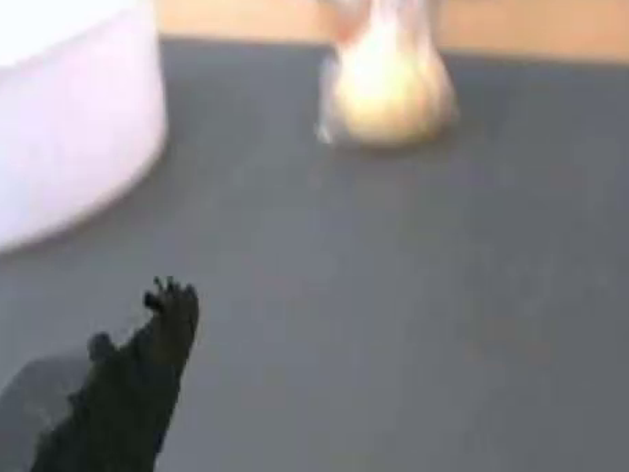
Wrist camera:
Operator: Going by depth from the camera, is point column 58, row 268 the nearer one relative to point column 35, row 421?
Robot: Nope
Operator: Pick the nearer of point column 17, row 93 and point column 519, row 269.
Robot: point column 519, row 269
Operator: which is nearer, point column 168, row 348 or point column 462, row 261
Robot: point column 168, row 348
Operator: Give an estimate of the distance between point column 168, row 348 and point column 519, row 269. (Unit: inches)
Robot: 9.9
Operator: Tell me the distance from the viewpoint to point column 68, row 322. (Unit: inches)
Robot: 14.7
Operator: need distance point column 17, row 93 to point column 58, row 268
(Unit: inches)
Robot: 3.0
